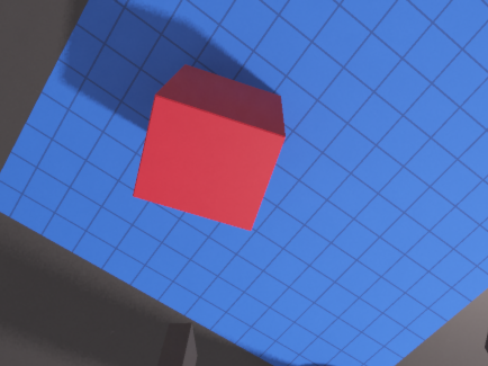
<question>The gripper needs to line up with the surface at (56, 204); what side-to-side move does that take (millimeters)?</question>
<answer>Left: 179 mm</answer>
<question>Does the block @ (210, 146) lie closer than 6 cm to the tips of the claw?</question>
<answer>No</answer>
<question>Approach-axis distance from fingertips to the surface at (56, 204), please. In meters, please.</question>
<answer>0.193 m</answer>
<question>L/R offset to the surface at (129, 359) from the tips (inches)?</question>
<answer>Left: 5.7 in</answer>
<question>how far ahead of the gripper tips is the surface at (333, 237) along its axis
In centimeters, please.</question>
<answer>19.2 cm</answer>
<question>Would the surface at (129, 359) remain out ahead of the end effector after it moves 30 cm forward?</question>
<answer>No</answer>
